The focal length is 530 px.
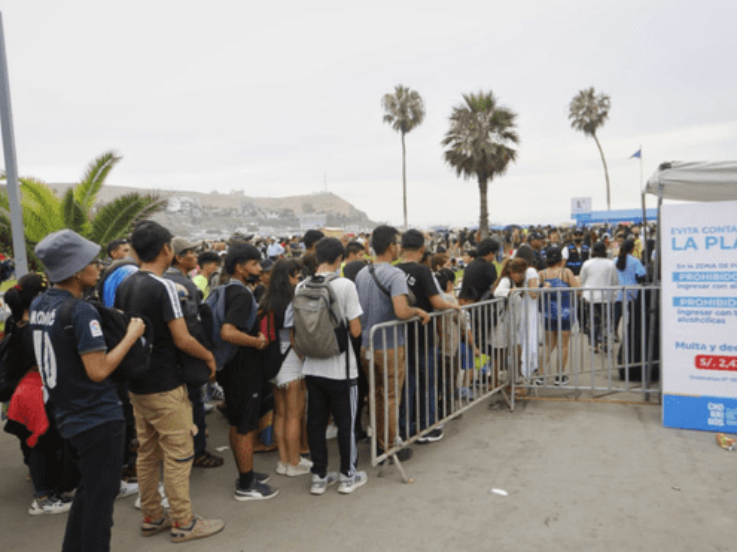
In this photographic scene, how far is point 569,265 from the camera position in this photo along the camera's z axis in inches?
447

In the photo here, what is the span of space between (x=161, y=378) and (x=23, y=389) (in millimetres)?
1280

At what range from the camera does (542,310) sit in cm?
591

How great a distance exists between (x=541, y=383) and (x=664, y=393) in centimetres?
159

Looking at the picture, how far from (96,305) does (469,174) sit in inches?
1202

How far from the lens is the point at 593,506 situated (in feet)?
11.8

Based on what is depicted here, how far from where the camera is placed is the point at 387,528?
3.45m

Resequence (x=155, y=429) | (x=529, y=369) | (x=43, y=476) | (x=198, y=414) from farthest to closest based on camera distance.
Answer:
(x=529, y=369) → (x=198, y=414) → (x=43, y=476) → (x=155, y=429)

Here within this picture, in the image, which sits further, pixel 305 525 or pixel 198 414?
pixel 198 414

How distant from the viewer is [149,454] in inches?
138

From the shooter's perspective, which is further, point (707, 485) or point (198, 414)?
point (198, 414)

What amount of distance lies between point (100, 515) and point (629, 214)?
99.4 ft

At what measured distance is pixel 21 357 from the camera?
3.77 m

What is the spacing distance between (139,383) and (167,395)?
179 mm

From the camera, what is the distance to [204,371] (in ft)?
11.3

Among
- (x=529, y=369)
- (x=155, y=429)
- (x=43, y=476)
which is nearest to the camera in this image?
(x=155, y=429)

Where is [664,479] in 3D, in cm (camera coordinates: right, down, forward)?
(222, 153, 396)

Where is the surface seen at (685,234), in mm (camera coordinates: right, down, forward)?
(3007, -395, 5003)

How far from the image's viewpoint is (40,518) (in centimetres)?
389

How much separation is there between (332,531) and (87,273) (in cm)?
217

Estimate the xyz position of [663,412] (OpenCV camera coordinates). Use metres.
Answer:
(2.83, 1.31, 5.07)

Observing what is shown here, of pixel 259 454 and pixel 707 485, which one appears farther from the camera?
pixel 259 454

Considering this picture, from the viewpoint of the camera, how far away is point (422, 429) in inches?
194
